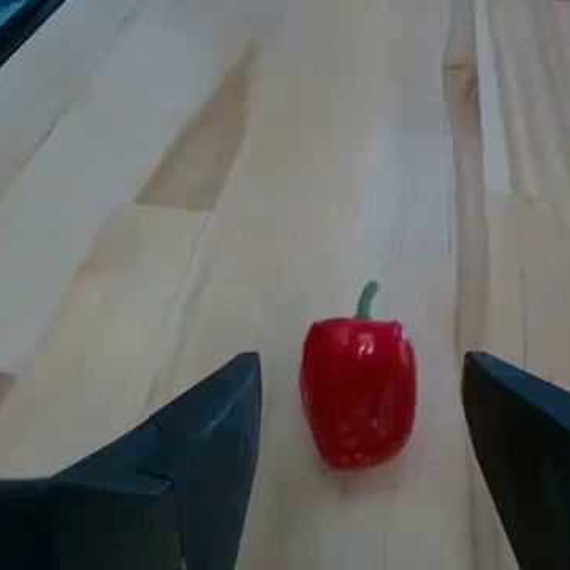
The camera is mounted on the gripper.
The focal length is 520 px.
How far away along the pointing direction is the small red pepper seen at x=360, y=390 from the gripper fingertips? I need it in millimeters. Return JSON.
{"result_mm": 6}
